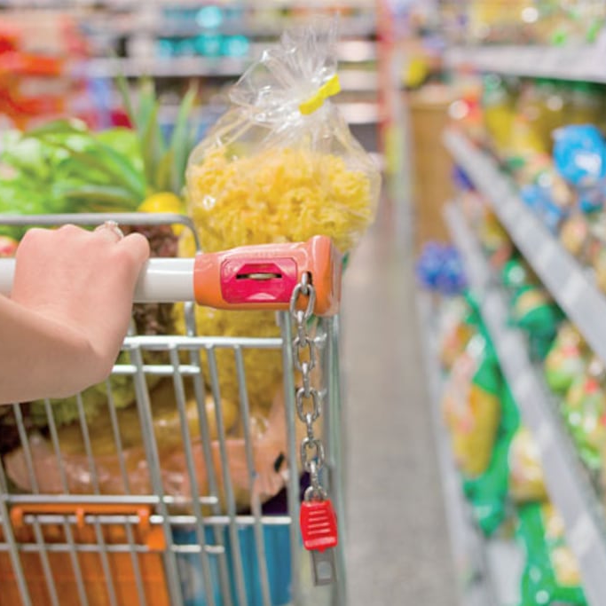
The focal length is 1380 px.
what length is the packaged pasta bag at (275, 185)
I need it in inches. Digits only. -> 12.0
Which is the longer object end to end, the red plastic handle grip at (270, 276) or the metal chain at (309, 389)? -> metal chain
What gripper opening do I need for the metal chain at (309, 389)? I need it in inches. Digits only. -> 0.7
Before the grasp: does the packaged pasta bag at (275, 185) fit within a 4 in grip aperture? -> No
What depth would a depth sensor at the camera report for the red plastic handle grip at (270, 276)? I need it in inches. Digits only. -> 37.5
